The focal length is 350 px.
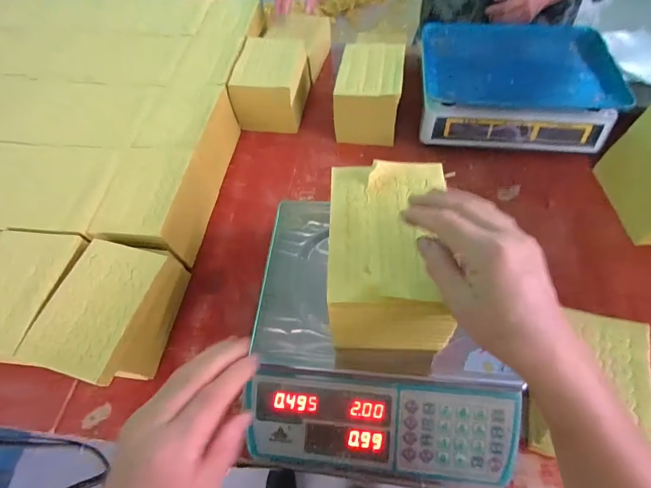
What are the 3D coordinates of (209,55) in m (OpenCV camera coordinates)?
(-0.224, -0.363, 0.684)

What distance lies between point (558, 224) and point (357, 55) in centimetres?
46.2

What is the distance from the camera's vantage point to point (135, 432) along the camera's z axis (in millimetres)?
243

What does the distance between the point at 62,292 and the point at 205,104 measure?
0.360 metres

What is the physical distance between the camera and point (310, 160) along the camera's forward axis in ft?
2.205

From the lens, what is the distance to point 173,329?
1.688 ft

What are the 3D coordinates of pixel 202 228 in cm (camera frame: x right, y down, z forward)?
(-20.5, -2.7, 59.0)

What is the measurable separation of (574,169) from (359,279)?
1.741 ft

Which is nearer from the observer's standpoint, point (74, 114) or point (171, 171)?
point (171, 171)

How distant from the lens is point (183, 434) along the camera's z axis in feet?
0.787

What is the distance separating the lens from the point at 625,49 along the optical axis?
69.4cm

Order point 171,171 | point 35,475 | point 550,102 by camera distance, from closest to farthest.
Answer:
point 171,171 → point 550,102 → point 35,475

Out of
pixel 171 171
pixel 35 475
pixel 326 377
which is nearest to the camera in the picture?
pixel 326 377

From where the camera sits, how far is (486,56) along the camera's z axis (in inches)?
25.63

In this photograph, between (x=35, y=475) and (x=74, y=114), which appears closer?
(x=74, y=114)

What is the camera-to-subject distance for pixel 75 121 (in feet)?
2.724

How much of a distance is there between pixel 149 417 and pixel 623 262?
64.1 cm

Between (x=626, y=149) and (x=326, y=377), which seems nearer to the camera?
(x=326, y=377)

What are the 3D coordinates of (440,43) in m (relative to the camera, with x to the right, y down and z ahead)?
(0.220, -0.382, 0.676)

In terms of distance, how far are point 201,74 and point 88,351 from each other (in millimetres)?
499

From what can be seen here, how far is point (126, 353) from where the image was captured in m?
0.414

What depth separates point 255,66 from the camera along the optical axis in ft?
2.187

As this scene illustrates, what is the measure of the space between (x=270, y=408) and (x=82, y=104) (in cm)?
83.2
